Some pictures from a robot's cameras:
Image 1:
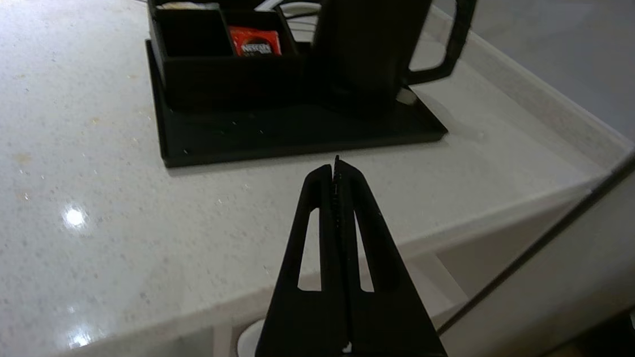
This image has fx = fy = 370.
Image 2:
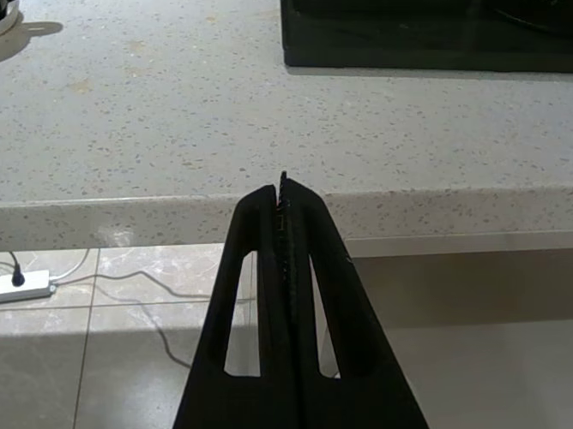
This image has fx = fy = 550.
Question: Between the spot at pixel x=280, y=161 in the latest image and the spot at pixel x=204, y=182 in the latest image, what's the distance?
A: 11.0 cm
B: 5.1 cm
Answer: B

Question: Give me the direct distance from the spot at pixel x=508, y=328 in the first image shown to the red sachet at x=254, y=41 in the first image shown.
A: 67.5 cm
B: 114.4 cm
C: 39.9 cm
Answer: A

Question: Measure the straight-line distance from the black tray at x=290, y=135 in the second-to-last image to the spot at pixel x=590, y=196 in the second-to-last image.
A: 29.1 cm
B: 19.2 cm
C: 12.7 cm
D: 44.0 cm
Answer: D

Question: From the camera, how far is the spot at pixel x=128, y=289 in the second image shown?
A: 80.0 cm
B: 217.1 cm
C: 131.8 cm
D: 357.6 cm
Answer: C

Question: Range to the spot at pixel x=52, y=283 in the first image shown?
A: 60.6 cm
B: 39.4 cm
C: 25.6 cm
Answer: C

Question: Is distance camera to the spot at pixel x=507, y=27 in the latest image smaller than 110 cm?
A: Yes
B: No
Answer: A

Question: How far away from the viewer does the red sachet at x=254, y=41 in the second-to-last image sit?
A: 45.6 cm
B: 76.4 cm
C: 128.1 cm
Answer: A

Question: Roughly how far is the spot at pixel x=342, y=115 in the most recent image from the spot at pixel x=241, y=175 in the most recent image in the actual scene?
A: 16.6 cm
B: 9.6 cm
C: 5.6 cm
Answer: B

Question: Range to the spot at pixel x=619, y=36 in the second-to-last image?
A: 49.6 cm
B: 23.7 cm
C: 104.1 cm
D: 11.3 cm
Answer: A

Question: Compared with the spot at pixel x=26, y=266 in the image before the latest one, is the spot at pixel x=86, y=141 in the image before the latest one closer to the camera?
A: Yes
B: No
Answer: B

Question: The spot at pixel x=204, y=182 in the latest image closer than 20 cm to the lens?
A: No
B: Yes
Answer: A

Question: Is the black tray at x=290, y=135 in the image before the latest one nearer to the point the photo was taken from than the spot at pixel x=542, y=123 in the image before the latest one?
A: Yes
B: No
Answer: A

